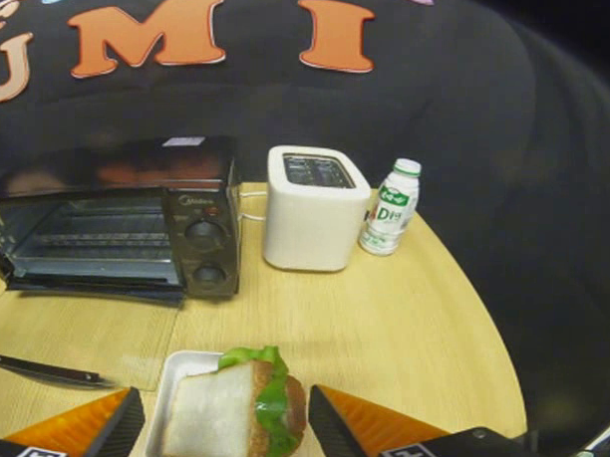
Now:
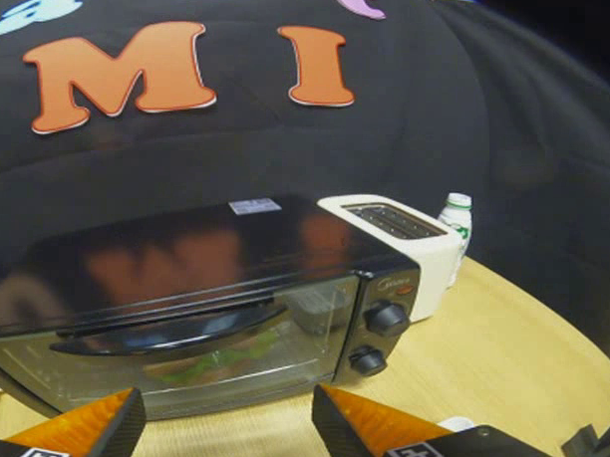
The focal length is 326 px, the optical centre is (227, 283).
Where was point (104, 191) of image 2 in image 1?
[124, 125]
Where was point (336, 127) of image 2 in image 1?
[348, 91]
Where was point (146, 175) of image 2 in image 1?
[159, 115]
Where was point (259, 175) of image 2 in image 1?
[259, 124]
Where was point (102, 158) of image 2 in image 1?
[125, 98]
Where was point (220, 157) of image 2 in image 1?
[225, 106]
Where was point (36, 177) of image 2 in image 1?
[72, 109]
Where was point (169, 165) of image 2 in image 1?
[180, 108]
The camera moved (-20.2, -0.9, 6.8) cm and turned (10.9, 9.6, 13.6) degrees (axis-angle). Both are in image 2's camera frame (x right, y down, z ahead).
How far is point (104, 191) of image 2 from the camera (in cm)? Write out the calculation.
Same point in image 1: (124, 125)
Lens distortion: too large to triangulate
Estimated depth ~ 65.8 cm
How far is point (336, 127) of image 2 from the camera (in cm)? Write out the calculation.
Same point in image 1: (348, 91)
Lens distortion: too large to triangulate
Estimated depth ~ 63.2 cm
